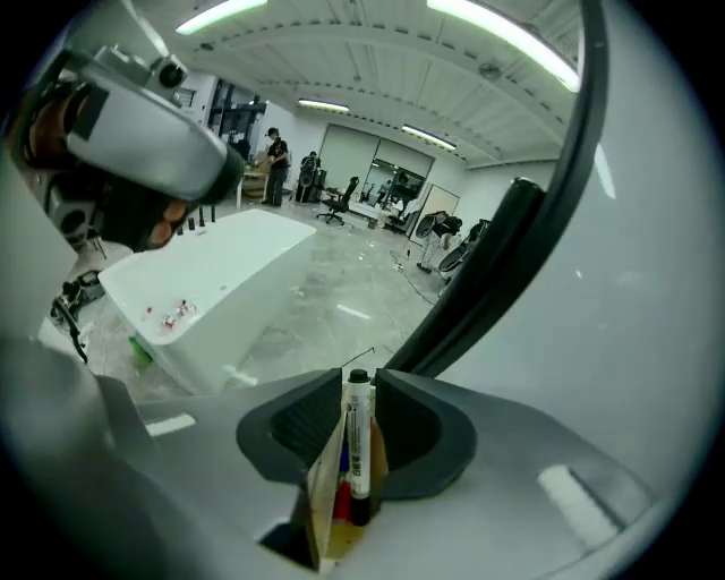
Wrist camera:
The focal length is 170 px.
Let me know the depth of pixel x=510, y=201. I need it in metres. Leave out the unit. Answer: 0.07
Let me know the depth of pixel x=272, y=337. I need it in metres. Leave out the unit. Answer: 1.19
Let me know the depth of pixel x=344, y=296. I need it in metres. Leave out the unit. Answer: 1.86
Let me know the depth of pixel x=281, y=239. I need it in metres. Leave out the unit. Answer: 1.24
Let me know the depth of pixel x=280, y=346. I need it in metres. Leave out the unit. Answer: 1.15
